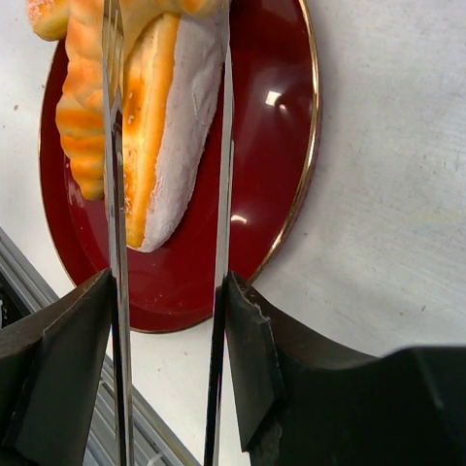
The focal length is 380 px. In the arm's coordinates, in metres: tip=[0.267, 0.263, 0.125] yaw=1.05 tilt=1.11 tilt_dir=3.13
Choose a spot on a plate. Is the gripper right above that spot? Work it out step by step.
Plate: pixel (274, 48)
Where the gripper would land: (301, 268)
Error right in the image ≈ -0.009 m
Error up in the image ≈ 0.131 m
Image right, in the arm's axes = (cos(yaw), sin(yaw)) = (cos(1.05), sin(1.05)) = (0.498, 0.867)
Image up, in the arm's axes = (-sin(yaw), cos(yaw)) = (-0.867, 0.498)
Move = error right × image right + error up × image up = -0.009 × (0.498, 0.867) + 0.131 × (-0.867, 0.498) = (-0.118, 0.057) m
Goal = tip + move = (0.267, 0.263) + (-0.118, 0.057) = (0.149, 0.320) m
Distance to move = √((-0.118)² + 0.057²) = 0.131 m
Lined up (within 0.02 m)? 0.131 ≥ 0.02, so no
